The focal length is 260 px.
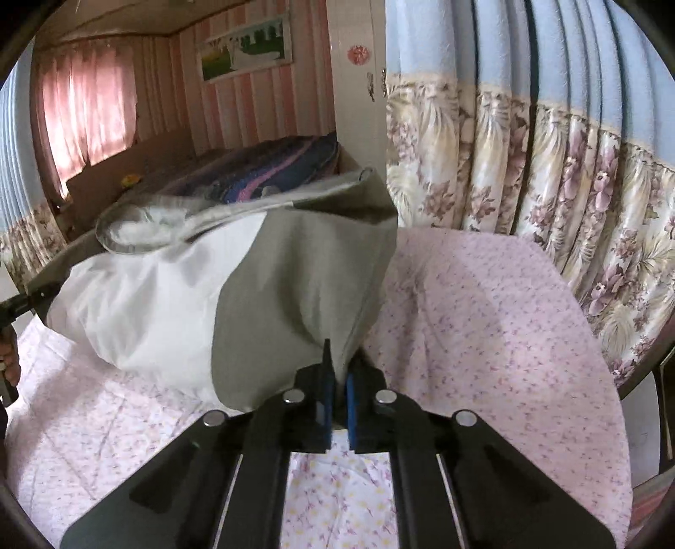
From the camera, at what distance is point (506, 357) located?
19.4cm

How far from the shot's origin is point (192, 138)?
9.510 feet

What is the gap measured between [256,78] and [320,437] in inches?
137.54

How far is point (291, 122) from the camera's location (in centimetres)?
270.1

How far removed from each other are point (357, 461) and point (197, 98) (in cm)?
398.1

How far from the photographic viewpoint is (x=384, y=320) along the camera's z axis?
0.248m

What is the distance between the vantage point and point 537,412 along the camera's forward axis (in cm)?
14.4

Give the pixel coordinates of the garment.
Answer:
(295, 296)

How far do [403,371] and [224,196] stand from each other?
1380 mm

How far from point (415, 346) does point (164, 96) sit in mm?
4026

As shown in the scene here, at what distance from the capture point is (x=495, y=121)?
263mm

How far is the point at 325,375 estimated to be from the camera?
92mm

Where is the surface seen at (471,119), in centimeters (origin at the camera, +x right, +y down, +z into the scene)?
(19.3, -23.0, 28.9)

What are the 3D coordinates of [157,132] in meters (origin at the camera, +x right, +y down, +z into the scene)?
(-2.351, -1.889, 2.374)

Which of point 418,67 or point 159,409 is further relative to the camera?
point 418,67

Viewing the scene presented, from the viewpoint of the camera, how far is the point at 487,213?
355 mm

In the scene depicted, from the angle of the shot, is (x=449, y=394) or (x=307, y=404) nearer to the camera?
(x=307, y=404)

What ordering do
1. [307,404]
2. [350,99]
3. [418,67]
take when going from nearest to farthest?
[307,404] → [418,67] → [350,99]
